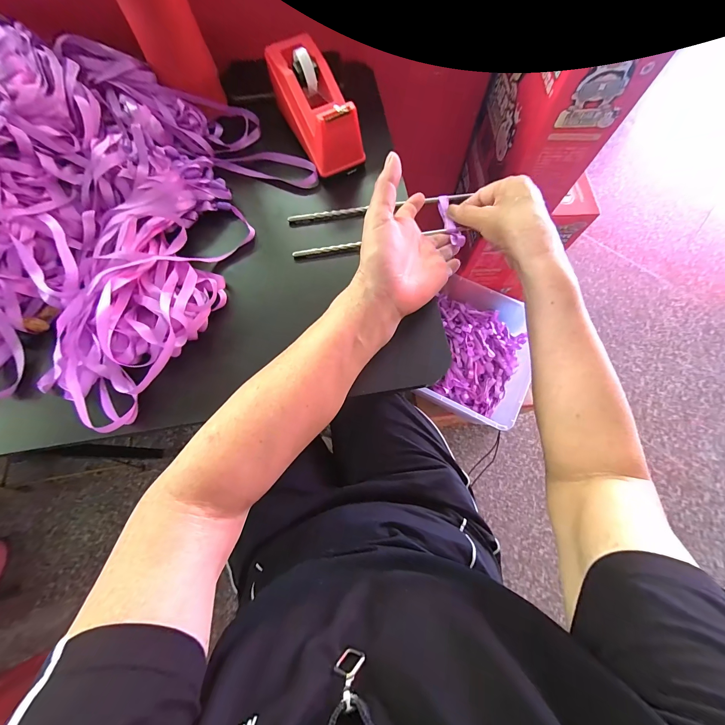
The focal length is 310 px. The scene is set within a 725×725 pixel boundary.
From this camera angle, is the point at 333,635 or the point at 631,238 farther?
the point at 631,238

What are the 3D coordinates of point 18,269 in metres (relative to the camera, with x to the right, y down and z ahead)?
(-0.350, -0.094, 0.312)

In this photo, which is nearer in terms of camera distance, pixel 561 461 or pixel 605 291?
pixel 561 461

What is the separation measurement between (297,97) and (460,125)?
0.494 metres

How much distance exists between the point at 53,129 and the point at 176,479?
1.236 feet

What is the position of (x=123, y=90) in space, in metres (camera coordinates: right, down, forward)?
(-0.276, -0.314, 0.354)

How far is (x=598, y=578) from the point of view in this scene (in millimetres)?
204

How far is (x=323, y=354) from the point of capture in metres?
0.249

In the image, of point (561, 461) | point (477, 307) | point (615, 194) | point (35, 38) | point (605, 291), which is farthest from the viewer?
point (615, 194)

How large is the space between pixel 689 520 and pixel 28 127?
65.84 inches

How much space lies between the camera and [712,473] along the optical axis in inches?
39.34

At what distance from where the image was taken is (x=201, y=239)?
14.27 inches

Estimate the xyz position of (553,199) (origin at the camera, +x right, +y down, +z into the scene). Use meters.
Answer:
(0.321, -0.274, 0.517)

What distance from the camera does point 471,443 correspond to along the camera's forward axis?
40.42 inches

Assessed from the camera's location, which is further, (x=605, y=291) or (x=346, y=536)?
(x=605, y=291)

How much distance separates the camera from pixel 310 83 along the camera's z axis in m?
0.354

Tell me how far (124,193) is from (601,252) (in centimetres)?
163.2

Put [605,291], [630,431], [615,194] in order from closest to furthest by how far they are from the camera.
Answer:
1. [630,431]
2. [605,291]
3. [615,194]

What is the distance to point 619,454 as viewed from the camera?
0.263 metres

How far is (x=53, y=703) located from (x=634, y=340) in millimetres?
1567

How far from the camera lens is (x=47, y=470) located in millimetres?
1068

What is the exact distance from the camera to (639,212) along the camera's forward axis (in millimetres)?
1396

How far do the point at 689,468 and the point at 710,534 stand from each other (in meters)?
0.193
